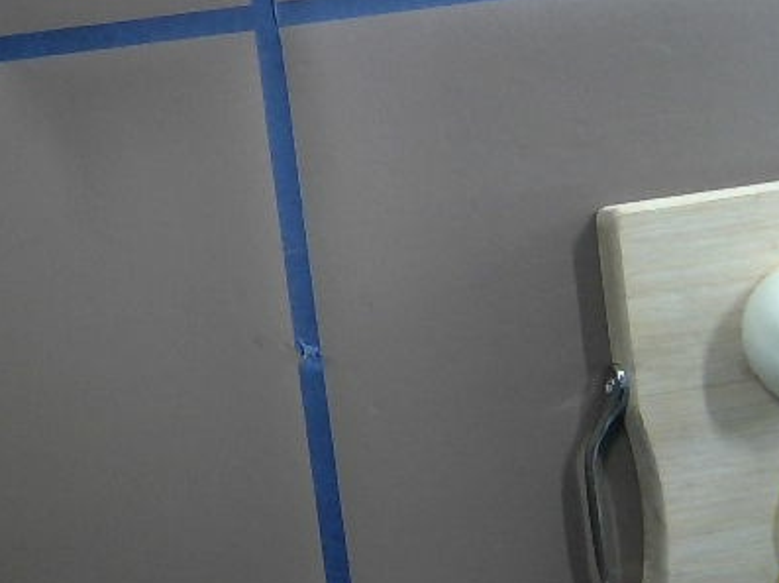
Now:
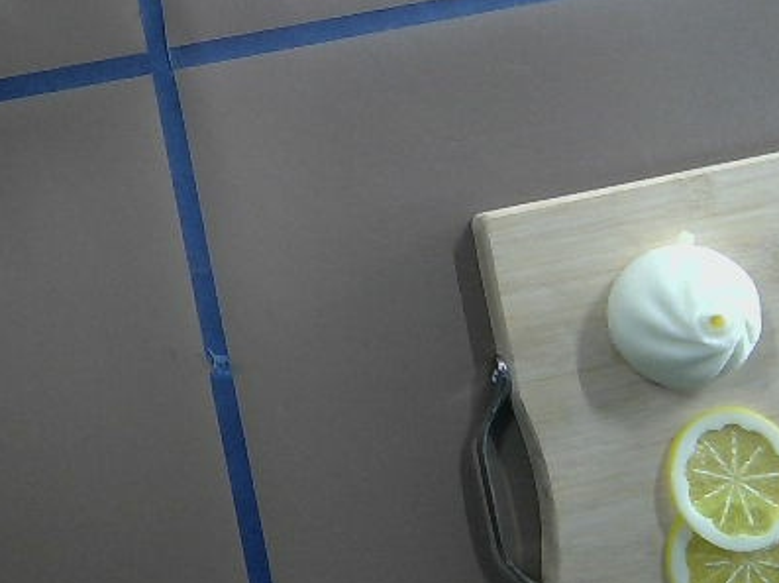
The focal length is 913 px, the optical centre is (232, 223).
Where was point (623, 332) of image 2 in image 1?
[761, 348]
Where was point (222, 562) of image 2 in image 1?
[300, 568]
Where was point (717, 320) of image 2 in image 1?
out of view
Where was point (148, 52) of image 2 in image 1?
[251, 4]
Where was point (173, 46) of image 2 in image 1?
[280, 0]
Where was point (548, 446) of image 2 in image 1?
[665, 465]
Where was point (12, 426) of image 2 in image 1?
[81, 410]
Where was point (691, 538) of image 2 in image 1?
out of view
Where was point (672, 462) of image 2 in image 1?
out of view
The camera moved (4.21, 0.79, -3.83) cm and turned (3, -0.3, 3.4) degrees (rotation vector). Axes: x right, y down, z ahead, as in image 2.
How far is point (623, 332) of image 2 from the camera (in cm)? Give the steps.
In image 1: (761, 348)
Lens distortion: small
With the camera's turn undone = (761, 348) rotated by (-3, 0.3, -3.4) degrees = (780, 365)
Disparity in x = 780 − 623 = 157 px
Pixels from centre = 780 − 232 = 548 px
Depth = (focal length × move right − pixels from centre × move ahead) ÷ disparity = (913 × 4.21 − 548 × (-3.83)) ÷ 157 = (3843.73 − (-2098.84)) ÷ 157 = 5942.57 ÷ 157 = 37.9 cm
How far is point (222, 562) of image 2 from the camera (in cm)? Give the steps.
In image 1: (300, 568)
Lens distortion: small
With the camera's turn undone = (300, 568) rotated by (-3, 0.3, -3.4) degrees = (329, 619)
Disparity in x = 329 − 222 = 107 px
Pixels from centre = 329 − 232 = 97 px
Depth = (focal length × move right − pixels from centre × move ahead) ÷ disparity = (913 × 4.21 − 97 × (-3.83)) ÷ 107 = (3843.73 − (-371.51)) ÷ 107 = 4215.24 ÷ 107 = 39.4 cm
